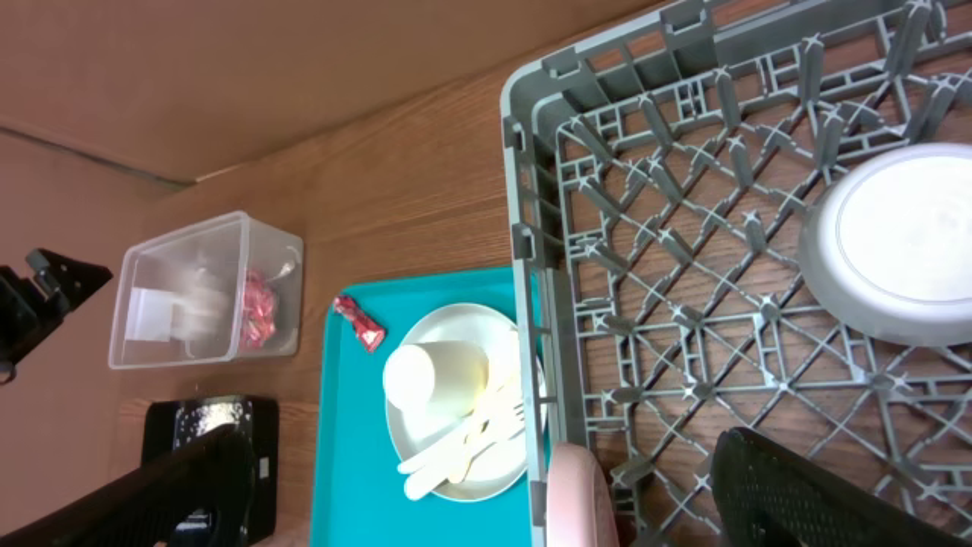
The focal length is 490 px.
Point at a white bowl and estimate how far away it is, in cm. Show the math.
Location: (904, 245)
Edges: (884, 154), (884, 339)
Apparent size = 339 - 154 = 185 px
True size ~ 10.8 cm
Distance = focal length * true size / apparent size = 490 * 10.8 / 185 = 28.6 cm
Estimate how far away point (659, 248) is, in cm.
42.2
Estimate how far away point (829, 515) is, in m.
0.07
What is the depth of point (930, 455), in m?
0.31
